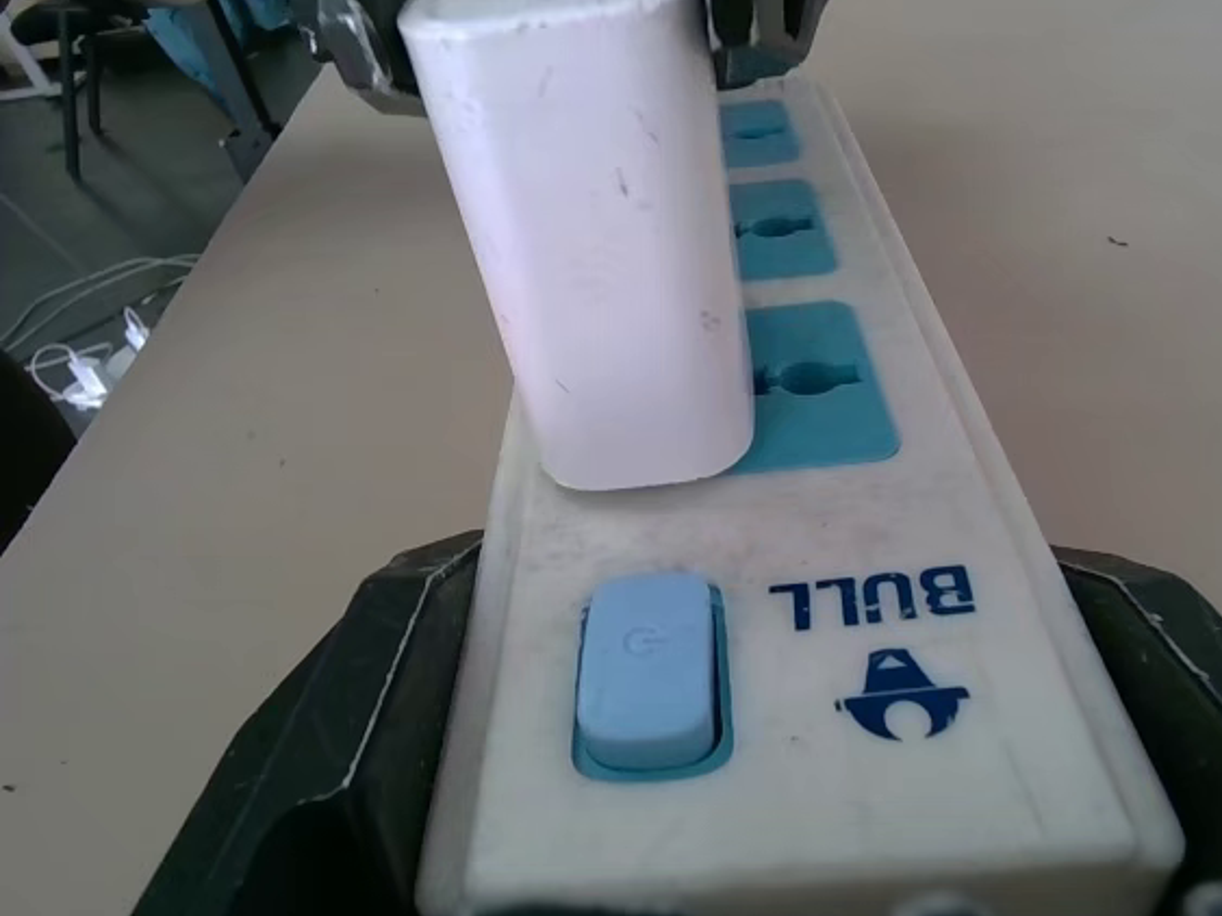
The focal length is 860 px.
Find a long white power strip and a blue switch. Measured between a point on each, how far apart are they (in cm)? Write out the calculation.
Long white power strip: pixel (934, 734), depth ≈ 6.6 cm
Blue switch: pixel (647, 663), depth ≈ 7.0 cm
Gap across the image ≈ 2.3 cm
Depth gap = 7.0 - 6.6 = 0.4 cm
Distance = √(gap across the image² + depth gap²) = √(2.3² + 0.4²) = 2.3 cm
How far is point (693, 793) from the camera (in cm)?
6.5
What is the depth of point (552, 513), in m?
0.09
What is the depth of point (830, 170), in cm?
14.0
